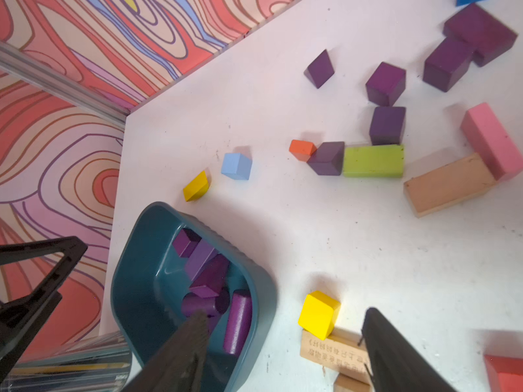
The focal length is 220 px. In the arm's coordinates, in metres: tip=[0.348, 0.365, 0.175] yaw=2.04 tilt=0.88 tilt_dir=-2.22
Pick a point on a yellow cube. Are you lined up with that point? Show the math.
Yellow cube: pixel (319, 316)
Where the gripper would land if lowered straight down: (358, 290)
Error right in the picture ~ -0.035 m
Error up in the picture ~ -0.022 m
Picture right, in the arm's axes = (cos(yaw), sin(yaw)) = (cos(2.04), sin(2.04)) = (-0.452, 0.892)
Picture up, in the arm's axes = (-sin(yaw), cos(yaw)) = (-0.892, -0.452)
Move = error right * picture right + error up * picture up = -0.035 * (-0.452, 0.892) + (-0.022) * (-0.892, -0.452) = (0.035, -0.021) m
Goal = tip + move = (0.348, 0.365) + (0.035, -0.021) = (0.383, 0.344) m
Distance to move = sqrt(0.035**2 + (-0.021)**2) = 0.041 m
Lined up (within 0.02 m)? 0.041 >= 0.02, so no
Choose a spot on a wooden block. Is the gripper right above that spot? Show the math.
Wooden block: pixel (335, 353)
Where the gripper would land if lowered straight down: (358, 290)
Error right in the picture ~ -0.024 m
Error up in the picture ~ -0.055 m
Picture right, in the arm's axes = (cos(yaw), sin(yaw)) = (cos(2.04), sin(2.04)) = (-0.452, 0.892)
Picture up, in the arm's axes = (-sin(yaw), cos(yaw)) = (-0.892, -0.452)
Move = error right * picture right + error up * picture up = -0.024 * (-0.452, 0.892) + (-0.055) * (-0.892, -0.452) = (0.060, 0.003) m
Goal = tip + move = (0.348, 0.365) + (0.060, 0.003) = (0.408, 0.368) m
Distance to move = sqrt(0.060**2 + 0.003**2) = 0.060 m
Lined up (within 0.02 m)? 0.060 >= 0.02, so no
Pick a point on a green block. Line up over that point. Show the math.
Green block: pixel (373, 160)
Where the gripper would land if lowered straight down: (358, 290)
Error right in the picture ~ 0.030 m
Error up in the picture ~ 0.126 m
Picture right, in the arm's axes = (cos(yaw), sin(yaw)) = (cos(2.04), sin(2.04)) = (-0.452, 0.892)
Picture up, in the arm's axes = (-sin(yaw), cos(yaw)) = (-0.892, -0.452)
Move = error right * picture right + error up * picture up = 0.030 * (-0.452, 0.892) + 0.126 * (-0.892, -0.452) = (-0.126, -0.030) m
Goal = tip + move = (0.348, 0.365) + (-0.126, -0.030) = (0.222, 0.335) m
Distance to move = sqrt((-0.126)**2 + (-0.030)**2) = 0.130 m
Lined up before moving (within 0.02 m)? 0.130 >= 0.02, so no
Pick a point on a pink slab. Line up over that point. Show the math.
Pink slab: pixel (494, 141)
Where the gripper would land if lowered straight down: (358, 290)
Error right in the picture ~ 0.126 m
Error up in the picture ~ 0.116 m
Picture right, in the arm's axes = (cos(yaw), sin(yaw)) = (cos(2.04), sin(2.04)) = (-0.452, 0.892)
Picture up, in the arm's axes = (-sin(yaw), cos(yaw)) = (-0.892, -0.452)
Move = error right * picture right + error up * picture up = 0.126 * (-0.452, 0.892) + 0.116 * (-0.892, -0.452) = (-0.160, 0.060) m
Goal = tip + move = (0.348, 0.365) + (-0.160, 0.060) = (0.188, 0.425) m
Distance to move = sqrt((-0.160)**2 + 0.060**2) = 0.171 m
Lined up before moving (within 0.02 m)? 0.171 >= 0.02, so no
